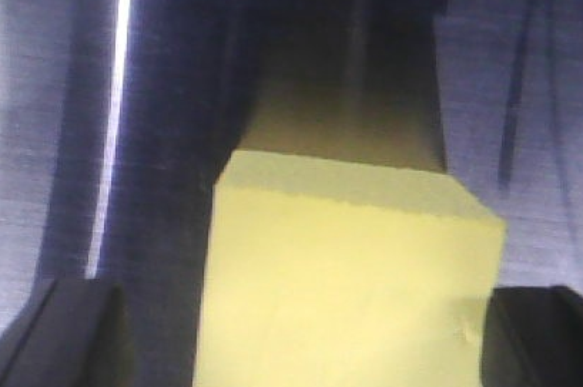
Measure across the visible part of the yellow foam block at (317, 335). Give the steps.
Physical size ≈ 4.7 cm
Edge pixels: (201, 322), (477, 354)
Size in pixels = sqrt((477 - 201)^2 + (354 - 322)^2) = 278 px
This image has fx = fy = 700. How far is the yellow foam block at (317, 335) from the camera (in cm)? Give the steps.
Depth = focal length * physical size / size in pixels = 700 * 4.7 / 278 = 11.8 cm
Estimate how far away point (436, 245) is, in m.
0.12
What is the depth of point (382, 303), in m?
0.12
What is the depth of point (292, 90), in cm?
16.8
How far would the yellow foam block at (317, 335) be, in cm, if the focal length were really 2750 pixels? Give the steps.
Depth = focal length * physical size / size in pixels = 2750 * 4.7 / 278 = 46.5 cm
